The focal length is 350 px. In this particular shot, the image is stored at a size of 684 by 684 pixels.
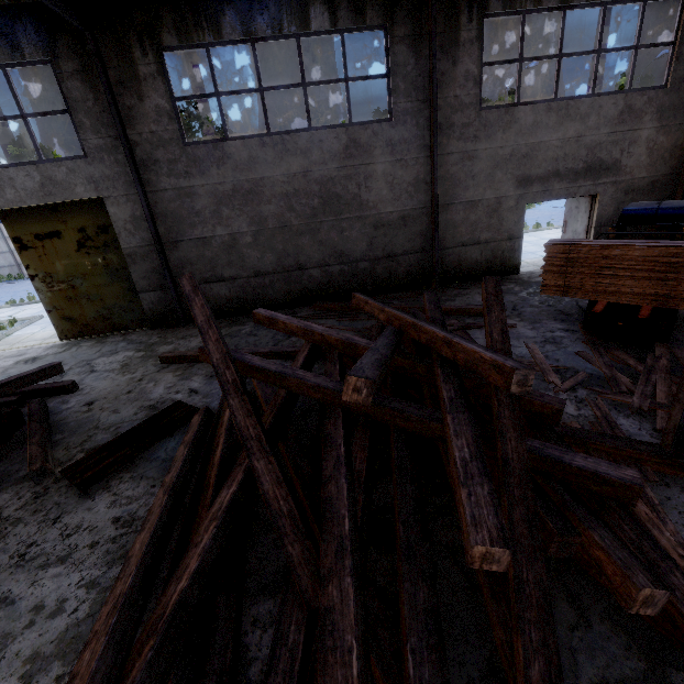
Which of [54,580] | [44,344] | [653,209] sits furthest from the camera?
[44,344]

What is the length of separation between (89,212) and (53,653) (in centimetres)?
1010

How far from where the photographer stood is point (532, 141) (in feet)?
32.9

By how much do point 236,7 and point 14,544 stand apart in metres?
11.1

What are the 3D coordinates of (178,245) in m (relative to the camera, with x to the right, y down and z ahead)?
(-4.69, -2.77, 10.10)

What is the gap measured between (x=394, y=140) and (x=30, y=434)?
10443 mm

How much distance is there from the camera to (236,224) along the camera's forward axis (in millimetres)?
10046

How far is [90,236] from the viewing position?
9953 millimetres

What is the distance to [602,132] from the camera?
33.2ft

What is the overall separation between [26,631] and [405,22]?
12.7m

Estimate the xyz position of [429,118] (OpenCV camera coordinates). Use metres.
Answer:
(2.38, -6.10, 9.49)

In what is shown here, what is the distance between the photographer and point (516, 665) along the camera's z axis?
89.5 inches

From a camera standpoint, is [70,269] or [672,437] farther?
[70,269]

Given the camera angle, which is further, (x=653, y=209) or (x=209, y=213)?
(x=209, y=213)

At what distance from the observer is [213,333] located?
5.03 m

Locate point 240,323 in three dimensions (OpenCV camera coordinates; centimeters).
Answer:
(-303, -55, 1050)

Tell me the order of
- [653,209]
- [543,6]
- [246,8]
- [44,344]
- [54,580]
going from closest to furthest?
[54,580]
[653,209]
[246,8]
[543,6]
[44,344]

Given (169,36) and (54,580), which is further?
(169,36)

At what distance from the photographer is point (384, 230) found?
34.7 ft

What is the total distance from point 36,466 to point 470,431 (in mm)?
6085

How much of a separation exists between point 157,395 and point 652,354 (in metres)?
9.21

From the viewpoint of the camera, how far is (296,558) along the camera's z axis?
9.94ft

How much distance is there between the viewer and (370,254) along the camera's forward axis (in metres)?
10.8
